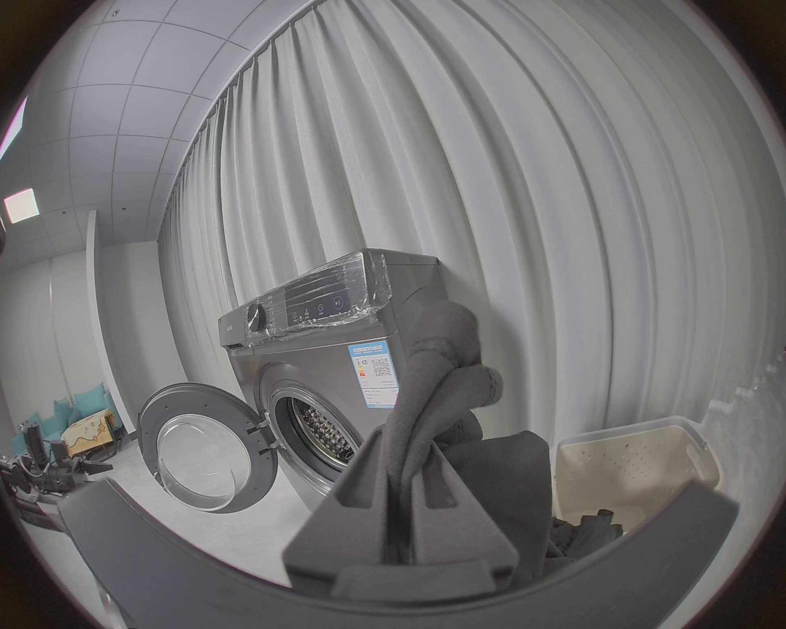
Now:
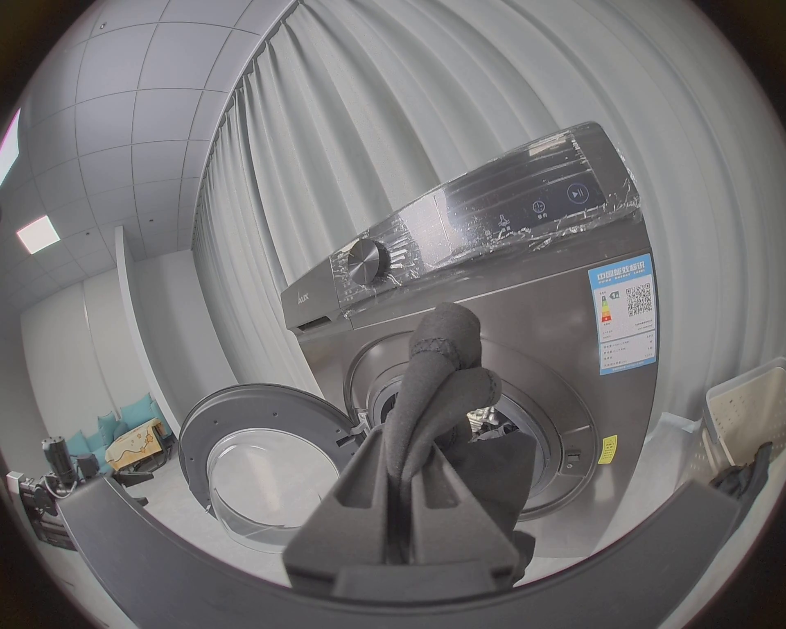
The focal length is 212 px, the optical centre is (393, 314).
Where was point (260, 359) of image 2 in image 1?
[210, 360]
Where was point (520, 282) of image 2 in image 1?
[318, 346]
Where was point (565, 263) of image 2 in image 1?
[337, 340]
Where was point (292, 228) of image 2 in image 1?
[245, 249]
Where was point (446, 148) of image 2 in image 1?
[367, 203]
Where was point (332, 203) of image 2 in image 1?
[277, 234]
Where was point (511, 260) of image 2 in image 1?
[312, 334]
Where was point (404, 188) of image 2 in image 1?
[331, 234]
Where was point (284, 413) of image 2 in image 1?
[212, 405]
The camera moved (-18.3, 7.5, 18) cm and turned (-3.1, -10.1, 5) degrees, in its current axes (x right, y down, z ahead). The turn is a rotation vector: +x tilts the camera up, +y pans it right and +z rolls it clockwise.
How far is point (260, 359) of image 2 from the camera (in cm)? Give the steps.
Same point in image 1: (210, 360)
Lens distortion: too large to triangulate
Estimated depth ≈ 186.8 cm
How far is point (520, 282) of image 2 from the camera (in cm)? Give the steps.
Same point in image 1: (318, 346)
Lens distortion: too large to triangulate
Estimated depth ≈ 18.5 cm
